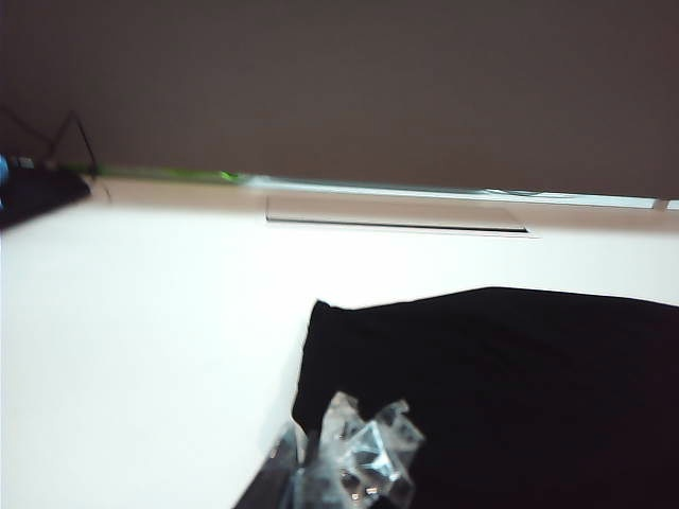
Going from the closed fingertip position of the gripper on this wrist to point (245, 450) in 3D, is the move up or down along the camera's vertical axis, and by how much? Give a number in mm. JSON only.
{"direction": "down", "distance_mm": 83}

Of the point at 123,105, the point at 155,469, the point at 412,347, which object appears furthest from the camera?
the point at 123,105

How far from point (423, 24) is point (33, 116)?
0.529m

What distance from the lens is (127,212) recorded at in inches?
23.88

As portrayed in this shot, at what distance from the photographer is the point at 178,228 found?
0.580 meters

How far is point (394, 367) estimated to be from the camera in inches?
14.62

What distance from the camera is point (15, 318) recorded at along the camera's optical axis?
1.292ft

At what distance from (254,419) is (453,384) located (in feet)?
0.485

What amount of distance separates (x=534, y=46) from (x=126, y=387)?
0.665 m

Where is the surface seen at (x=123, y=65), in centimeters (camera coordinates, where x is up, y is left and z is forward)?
(24.3, 28.7, 61.8)

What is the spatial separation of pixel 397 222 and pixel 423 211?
6.9cm

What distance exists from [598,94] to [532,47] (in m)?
0.142

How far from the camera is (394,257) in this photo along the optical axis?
57.2cm

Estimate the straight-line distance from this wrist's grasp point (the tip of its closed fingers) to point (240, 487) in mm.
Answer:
212

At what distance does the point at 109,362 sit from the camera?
35.9 cm

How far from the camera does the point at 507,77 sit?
2.300 feet

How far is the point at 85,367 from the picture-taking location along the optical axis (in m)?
0.352

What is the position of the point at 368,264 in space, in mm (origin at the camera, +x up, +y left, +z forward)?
(-10, -23, 548)

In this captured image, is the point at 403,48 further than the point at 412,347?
Yes

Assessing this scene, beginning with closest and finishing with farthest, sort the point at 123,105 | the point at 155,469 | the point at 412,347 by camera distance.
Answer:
1. the point at 155,469
2. the point at 412,347
3. the point at 123,105

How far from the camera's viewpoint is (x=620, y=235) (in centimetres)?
72.0

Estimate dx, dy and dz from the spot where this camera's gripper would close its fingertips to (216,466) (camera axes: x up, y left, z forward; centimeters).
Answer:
(-8.7, 6.9, 19.3)

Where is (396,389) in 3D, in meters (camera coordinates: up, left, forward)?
(-0.097, -0.035, 0.350)

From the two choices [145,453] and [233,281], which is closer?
[145,453]

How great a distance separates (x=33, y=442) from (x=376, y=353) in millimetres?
234

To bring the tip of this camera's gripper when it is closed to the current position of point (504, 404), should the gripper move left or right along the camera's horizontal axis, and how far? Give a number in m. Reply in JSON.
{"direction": "right", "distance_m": 0.122}
